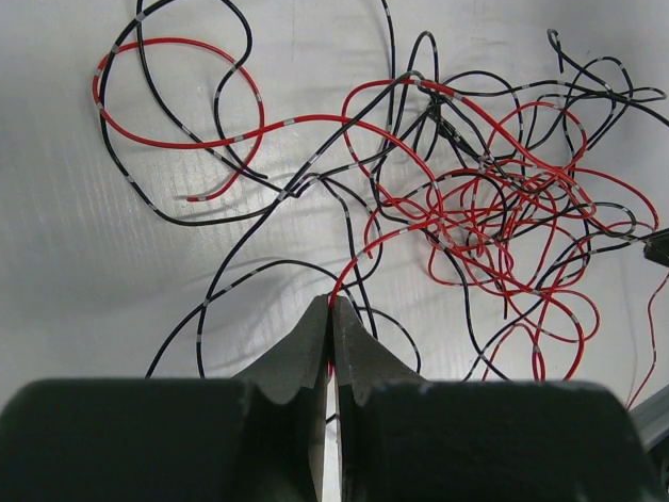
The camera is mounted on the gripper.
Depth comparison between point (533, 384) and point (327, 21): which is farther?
Point (327, 21).
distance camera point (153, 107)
5.5 in.
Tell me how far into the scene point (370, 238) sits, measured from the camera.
7.3 in.
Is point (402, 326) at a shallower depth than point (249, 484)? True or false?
False.
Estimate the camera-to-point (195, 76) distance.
5.7 in.
